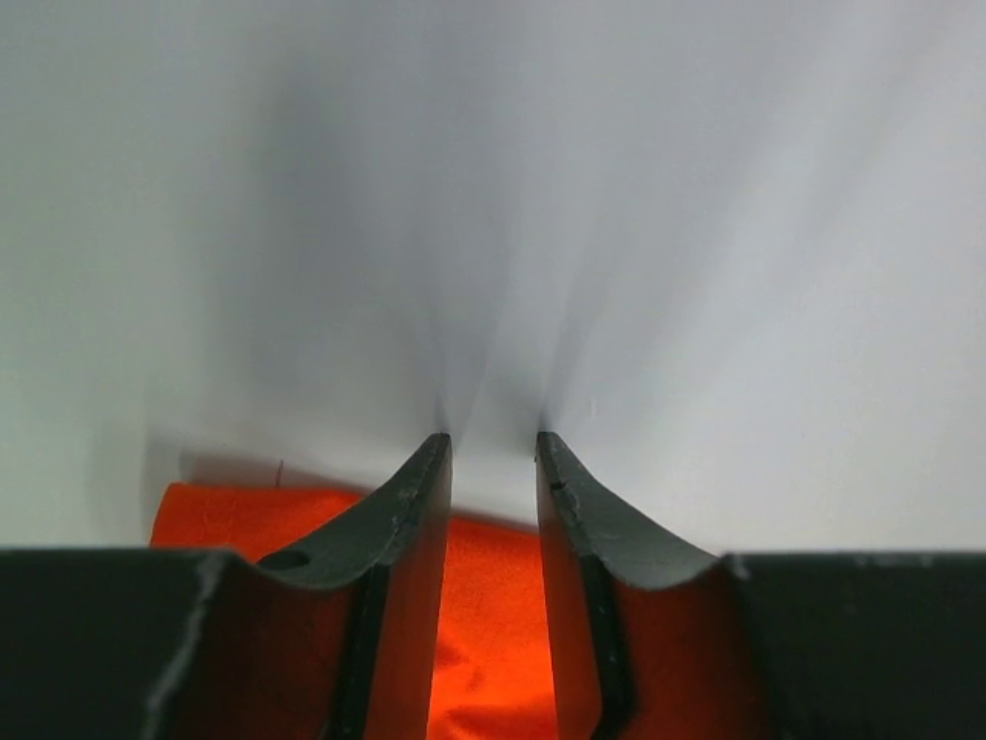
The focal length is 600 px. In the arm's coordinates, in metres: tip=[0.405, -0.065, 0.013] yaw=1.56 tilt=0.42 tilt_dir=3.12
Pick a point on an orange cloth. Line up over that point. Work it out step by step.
Orange cloth: at (490, 689)
Spot straight below the gripper: (485, 437)
Offset right in the picture ≈ 0.000 m
Offset up in the picture ≈ -0.088 m
Picture right, in the arm's axes = (cos(yaw), sin(yaw)) = (cos(1.56), sin(1.56)) = (0.011, 1.000)
Picture up, in the arm's axes = (-sin(yaw), cos(yaw)) = (-1.000, 0.011)
Move = offset right * picture right + offset up * picture up = 0.000 * (0.011, 1.000) + (-0.088) * (-1.000, 0.011) = (0.088, -0.001) m
Goal = tip + move = (0.405, -0.065) + (0.088, -0.001) = (0.493, -0.066) m
Length of the move = sqrt(0.088^2 + (-0.001)^2) = 0.088 m
Already lined up (within 0.02 m)? 0.088 >= 0.02, so no
